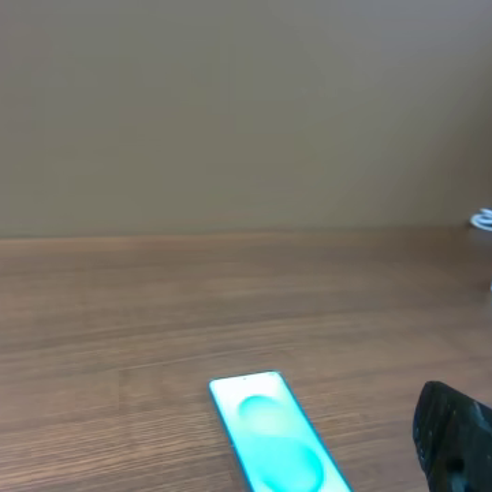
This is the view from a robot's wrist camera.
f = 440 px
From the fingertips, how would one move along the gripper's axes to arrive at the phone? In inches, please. Travel 2.3 inches to the right, 8.4 inches down and 5.9 inches forward.
